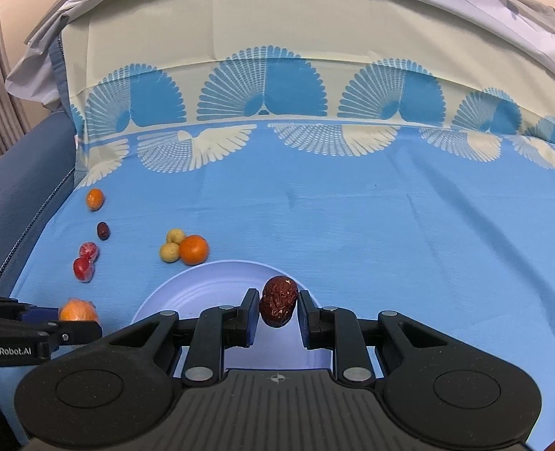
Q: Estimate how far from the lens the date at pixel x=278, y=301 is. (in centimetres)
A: 12.9cm
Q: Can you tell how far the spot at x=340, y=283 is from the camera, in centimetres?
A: 28.8cm
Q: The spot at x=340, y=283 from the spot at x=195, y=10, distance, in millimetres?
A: 583mm
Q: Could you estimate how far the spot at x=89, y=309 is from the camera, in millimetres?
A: 176mm
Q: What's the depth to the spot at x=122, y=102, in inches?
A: 19.7in
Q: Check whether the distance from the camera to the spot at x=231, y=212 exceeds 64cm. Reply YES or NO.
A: NO
